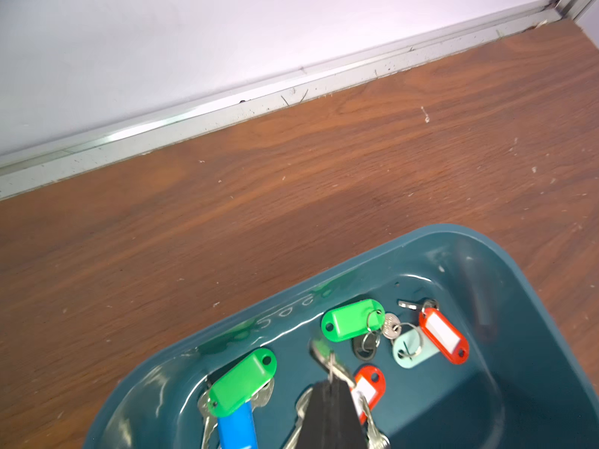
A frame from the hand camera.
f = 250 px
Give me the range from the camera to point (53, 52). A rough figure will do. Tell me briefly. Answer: It's about 8 inches away.
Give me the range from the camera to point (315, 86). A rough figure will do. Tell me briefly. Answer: It's about 11 inches away.
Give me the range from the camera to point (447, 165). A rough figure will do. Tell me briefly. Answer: It's about 10 inches away.
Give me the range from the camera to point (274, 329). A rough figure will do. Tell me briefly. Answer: It's about 7 inches away.
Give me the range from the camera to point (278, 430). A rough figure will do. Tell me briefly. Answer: It's about 6 inches away.
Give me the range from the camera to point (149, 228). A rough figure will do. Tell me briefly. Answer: It's about 8 inches away.
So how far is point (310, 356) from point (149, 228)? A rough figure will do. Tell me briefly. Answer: Roughly 6 inches.
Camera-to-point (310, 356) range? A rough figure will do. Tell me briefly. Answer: Somewhere near 7 inches.
